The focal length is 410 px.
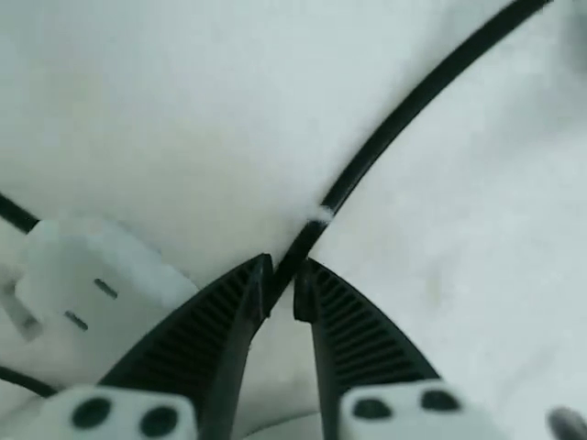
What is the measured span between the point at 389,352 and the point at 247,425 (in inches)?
2.81

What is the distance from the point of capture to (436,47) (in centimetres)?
9.6

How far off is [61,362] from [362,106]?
0.120 m

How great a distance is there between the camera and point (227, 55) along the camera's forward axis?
0.322 feet

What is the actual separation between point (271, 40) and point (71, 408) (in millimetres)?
85

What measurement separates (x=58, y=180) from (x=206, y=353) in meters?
0.063

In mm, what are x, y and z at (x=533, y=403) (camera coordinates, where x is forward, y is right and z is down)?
(129, 71, 57)

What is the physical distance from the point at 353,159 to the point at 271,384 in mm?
76

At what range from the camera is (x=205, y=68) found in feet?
0.326

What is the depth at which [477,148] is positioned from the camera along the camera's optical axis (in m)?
0.103

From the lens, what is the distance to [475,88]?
3.87 inches

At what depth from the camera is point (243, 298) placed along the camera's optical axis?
104 millimetres

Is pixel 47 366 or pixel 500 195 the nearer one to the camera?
pixel 500 195

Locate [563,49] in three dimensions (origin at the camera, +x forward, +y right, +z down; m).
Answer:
(0.094, 0.059, -0.039)

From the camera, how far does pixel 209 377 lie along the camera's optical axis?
0.083 m

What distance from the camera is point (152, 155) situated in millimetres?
107

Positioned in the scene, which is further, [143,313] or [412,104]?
[143,313]

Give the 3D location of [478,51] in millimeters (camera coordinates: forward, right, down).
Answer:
(95, 40, -39)

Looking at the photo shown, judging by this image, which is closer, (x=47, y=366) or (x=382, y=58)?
(x=382, y=58)

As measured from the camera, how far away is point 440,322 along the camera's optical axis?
120 mm

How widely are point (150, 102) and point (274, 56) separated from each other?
0.033m
